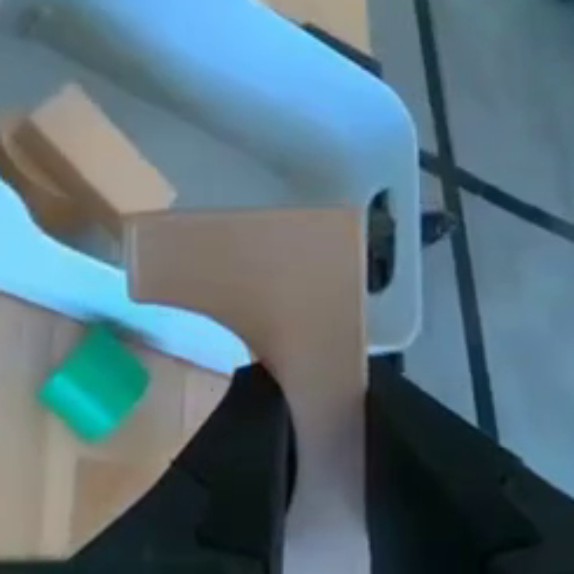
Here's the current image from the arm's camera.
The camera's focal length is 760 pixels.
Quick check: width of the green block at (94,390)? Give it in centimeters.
around 3.2 cm
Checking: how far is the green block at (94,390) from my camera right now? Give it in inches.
around 11.4 in
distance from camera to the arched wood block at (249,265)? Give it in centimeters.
around 9.9 cm
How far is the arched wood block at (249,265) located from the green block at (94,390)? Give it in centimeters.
around 20.3 cm
